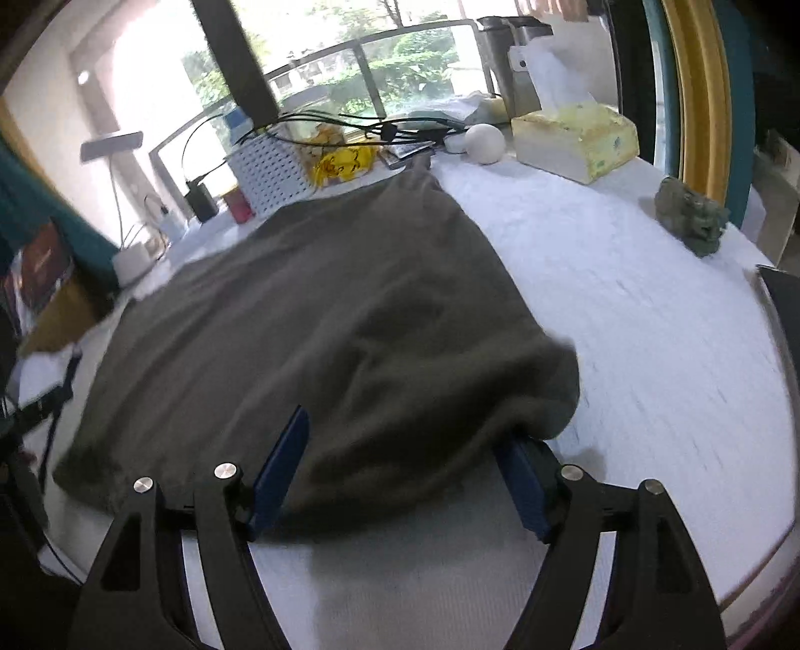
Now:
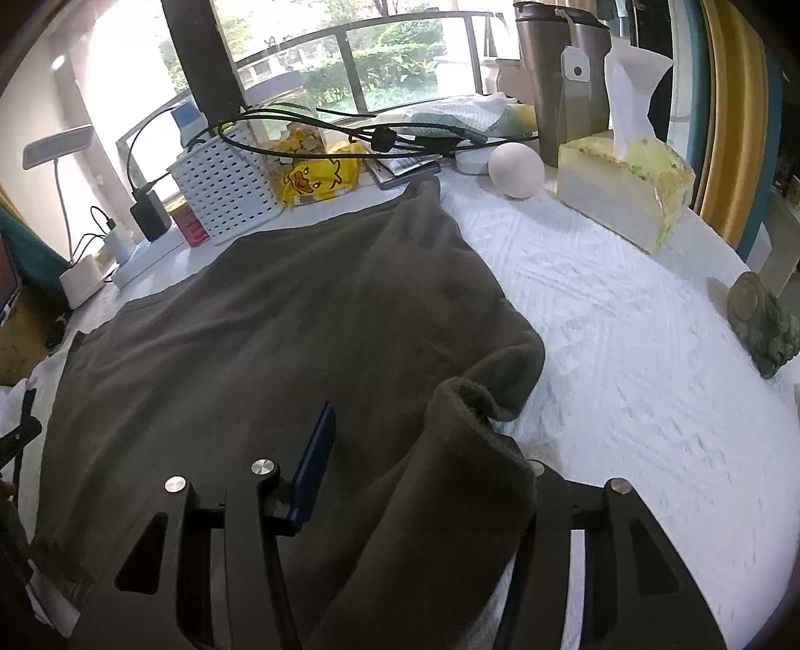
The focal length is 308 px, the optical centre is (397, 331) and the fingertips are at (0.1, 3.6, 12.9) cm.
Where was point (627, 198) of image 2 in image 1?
[561, 147]
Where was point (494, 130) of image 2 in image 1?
[476, 120]
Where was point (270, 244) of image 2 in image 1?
[295, 217]
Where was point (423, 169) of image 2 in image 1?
[421, 152]
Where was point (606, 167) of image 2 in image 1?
[543, 128]
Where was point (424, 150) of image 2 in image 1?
[419, 138]
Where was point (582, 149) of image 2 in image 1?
[525, 119]
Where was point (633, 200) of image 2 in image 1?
[565, 147]
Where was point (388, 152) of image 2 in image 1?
[391, 141]
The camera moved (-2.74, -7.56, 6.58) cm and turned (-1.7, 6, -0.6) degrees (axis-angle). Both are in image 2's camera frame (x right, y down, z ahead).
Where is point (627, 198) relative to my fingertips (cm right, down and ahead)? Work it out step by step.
Match in image 1: (561, 147)
Lens distortion: too large to triangulate
Estimated depth ≈ 14.0 cm
Right of the camera ≈ 14.4 cm
Down from the camera ≈ -8.4 cm
Offset = (right, down, depth) − fingertips = (14.4, -8.4, 14.0) − (0.1, 3.6, 12.9) = (14.3, -12.0, 1.1) cm
Between the fingers? no
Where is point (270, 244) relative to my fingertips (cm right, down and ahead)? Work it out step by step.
Match in image 1: (295, 217)
Lens distortion: too large to triangulate
Estimated depth ≈ 22.1 cm
Right of the camera ≈ -10.0 cm
Down from the camera ≈ -6.9 cm
Offset = (right, down, depth) − fingertips = (-10.0, -6.9, 22.1) − (0.1, 3.6, 12.9) = (-10.1, -10.5, 9.2) cm
Between the fingers? no
